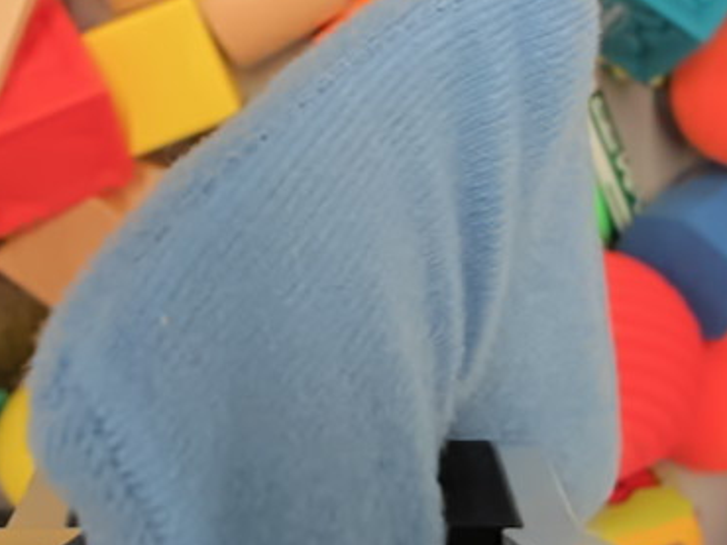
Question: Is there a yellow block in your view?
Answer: Yes, there is.

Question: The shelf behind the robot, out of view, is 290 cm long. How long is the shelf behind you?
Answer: 290 cm

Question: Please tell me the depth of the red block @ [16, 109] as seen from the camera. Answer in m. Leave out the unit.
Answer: 0.303

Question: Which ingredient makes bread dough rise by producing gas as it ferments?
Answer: Yeast

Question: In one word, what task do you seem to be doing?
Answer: Picking

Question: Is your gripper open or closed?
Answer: The gripper looks open, with its fingers wide apart.

